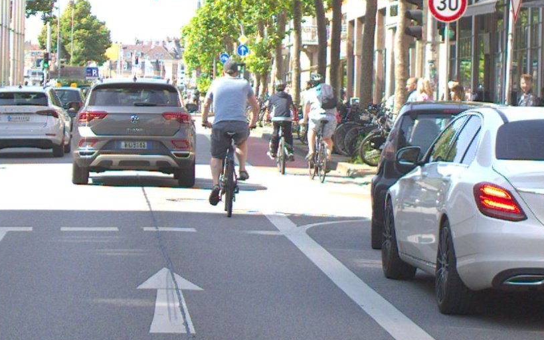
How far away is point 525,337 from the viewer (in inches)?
572

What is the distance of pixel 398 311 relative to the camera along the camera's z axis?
1562 centimetres

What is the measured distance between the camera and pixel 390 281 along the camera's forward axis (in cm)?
1807

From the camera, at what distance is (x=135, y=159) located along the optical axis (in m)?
31.7

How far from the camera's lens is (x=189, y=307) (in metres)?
15.2

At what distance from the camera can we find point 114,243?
21.2 metres

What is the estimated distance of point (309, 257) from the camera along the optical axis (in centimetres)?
2028

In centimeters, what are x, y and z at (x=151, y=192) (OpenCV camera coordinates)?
(-159, 30, 3004)

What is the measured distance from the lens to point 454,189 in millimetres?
16248

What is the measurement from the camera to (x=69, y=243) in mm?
21136

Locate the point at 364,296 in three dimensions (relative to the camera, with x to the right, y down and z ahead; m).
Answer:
(0.67, 0.92, 16.69)
